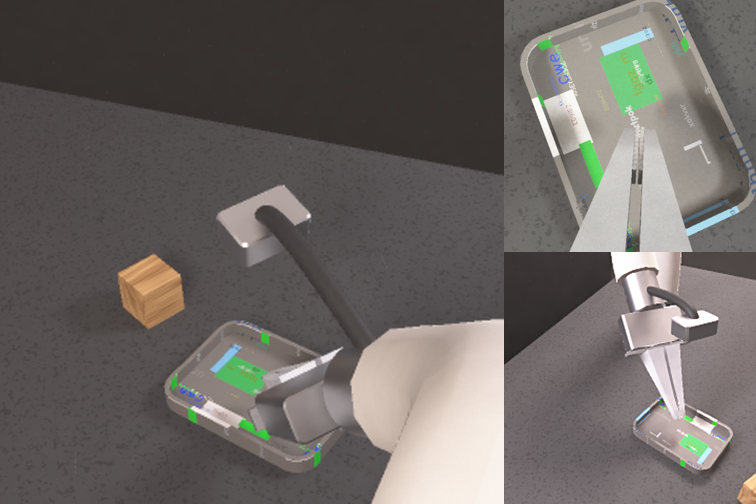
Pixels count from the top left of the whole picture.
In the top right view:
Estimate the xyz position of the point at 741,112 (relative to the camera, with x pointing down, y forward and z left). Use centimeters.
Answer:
(-0.9, 18.3, -7.3)

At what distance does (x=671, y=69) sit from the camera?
182 mm

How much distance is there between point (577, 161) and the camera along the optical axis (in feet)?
0.573

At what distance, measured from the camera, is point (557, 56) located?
0.594 ft

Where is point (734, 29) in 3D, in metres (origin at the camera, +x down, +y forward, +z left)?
(-0.066, 0.188, -0.072)

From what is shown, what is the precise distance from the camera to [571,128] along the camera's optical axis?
0.579ft

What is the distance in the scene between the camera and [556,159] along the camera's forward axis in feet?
0.534

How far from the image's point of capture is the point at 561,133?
0.176 metres

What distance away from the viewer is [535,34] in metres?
0.185

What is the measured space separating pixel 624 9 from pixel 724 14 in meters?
0.071

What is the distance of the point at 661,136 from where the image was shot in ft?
0.581

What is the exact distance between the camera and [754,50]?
0.614 feet

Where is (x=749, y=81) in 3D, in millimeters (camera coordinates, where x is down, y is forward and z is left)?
(-30, 185, -80)

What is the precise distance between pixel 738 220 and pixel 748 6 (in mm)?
143
